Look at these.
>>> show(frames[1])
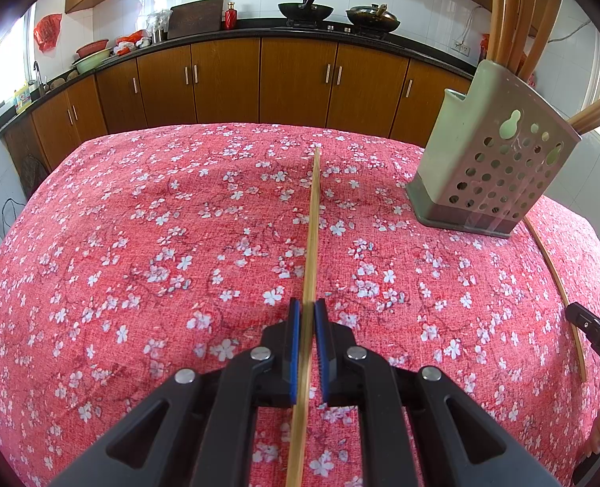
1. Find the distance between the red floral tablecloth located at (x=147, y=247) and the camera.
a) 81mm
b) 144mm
b
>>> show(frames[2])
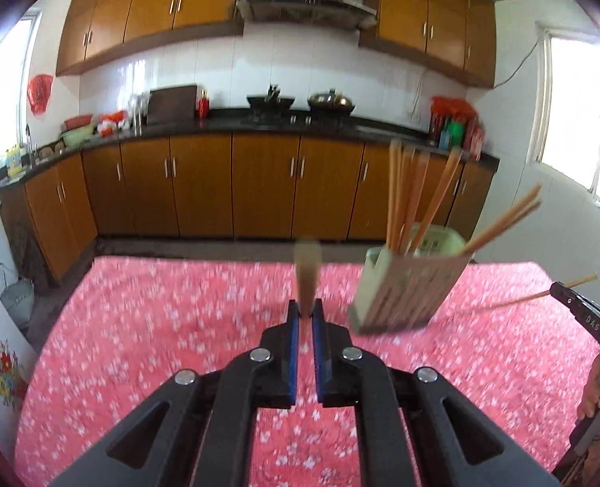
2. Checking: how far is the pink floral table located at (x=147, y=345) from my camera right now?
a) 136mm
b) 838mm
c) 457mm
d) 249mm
d
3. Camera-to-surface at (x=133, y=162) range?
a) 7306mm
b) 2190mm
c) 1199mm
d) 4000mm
c
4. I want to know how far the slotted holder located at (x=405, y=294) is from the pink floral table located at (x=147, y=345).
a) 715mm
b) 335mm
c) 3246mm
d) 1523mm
b
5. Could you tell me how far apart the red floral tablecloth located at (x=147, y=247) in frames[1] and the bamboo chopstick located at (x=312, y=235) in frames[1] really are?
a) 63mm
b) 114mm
b
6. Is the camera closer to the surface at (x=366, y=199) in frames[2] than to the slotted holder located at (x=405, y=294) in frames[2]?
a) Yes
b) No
b
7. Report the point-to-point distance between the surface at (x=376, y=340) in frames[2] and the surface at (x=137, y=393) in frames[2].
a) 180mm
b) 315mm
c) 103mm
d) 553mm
b
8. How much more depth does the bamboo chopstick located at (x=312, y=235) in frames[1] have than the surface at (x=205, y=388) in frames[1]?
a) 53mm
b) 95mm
b
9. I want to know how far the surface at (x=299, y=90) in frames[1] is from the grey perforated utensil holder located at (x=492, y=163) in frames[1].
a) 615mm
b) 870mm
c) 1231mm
c
